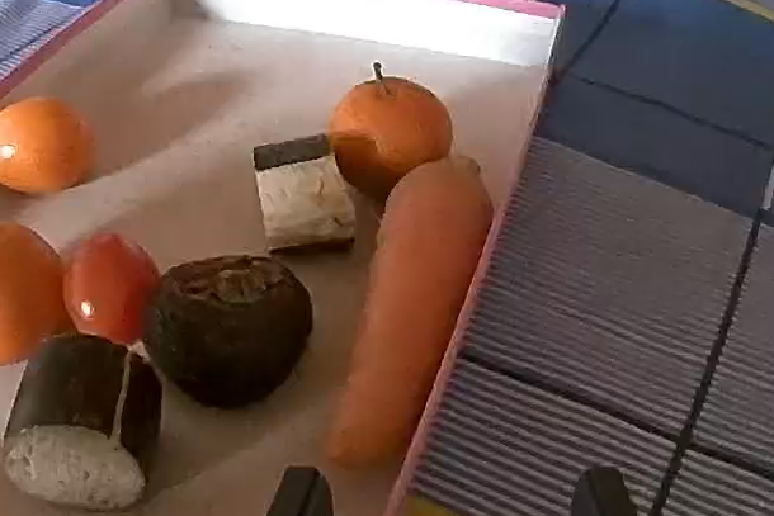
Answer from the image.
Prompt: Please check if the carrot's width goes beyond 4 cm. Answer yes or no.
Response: no

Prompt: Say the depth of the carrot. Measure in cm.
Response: 19.8

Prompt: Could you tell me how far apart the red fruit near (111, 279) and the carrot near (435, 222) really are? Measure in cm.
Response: 8.4

